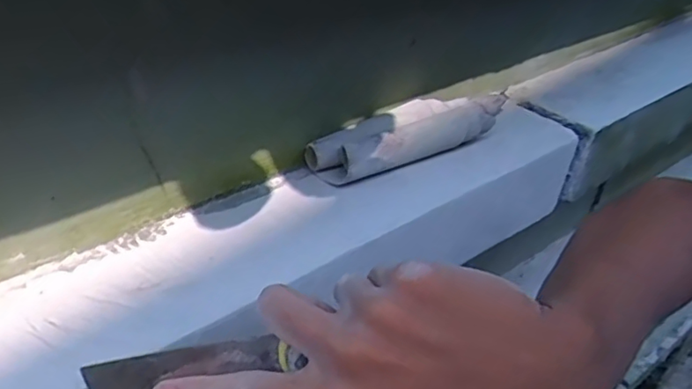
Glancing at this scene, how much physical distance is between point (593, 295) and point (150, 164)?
9.49 inches

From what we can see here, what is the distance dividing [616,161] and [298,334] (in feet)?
1.305

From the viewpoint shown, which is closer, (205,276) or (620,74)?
(205,276)

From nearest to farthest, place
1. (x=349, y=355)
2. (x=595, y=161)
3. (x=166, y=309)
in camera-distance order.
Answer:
(x=349, y=355) < (x=166, y=309) < (x=595, y=161)

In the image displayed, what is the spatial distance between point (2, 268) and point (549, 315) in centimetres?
27.1

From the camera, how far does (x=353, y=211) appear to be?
37.3 cm

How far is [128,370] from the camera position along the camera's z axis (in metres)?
0.267

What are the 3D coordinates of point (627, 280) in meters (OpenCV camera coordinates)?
(0.141, 0.043, 0.299)

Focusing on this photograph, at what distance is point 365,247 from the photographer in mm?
354

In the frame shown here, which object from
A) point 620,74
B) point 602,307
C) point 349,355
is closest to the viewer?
point 349,355

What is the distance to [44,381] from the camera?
0.268 m

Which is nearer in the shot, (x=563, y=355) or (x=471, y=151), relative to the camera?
(x=563, y=355)

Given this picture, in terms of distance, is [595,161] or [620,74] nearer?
[595,161]

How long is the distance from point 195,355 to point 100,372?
0.041 m

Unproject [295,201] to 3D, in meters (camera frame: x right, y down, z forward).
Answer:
(-0.033, 0.004, 0.384)

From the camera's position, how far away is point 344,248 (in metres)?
0.349

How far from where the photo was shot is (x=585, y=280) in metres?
0.288

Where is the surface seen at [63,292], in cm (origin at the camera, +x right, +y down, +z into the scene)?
(-14.7, 5.1, 30.9)

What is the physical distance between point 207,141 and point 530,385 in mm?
223

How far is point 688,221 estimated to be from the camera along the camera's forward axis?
349 millimetres

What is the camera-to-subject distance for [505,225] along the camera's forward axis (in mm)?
457

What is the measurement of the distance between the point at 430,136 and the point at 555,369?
212 millimetres

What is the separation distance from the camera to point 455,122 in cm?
42.3
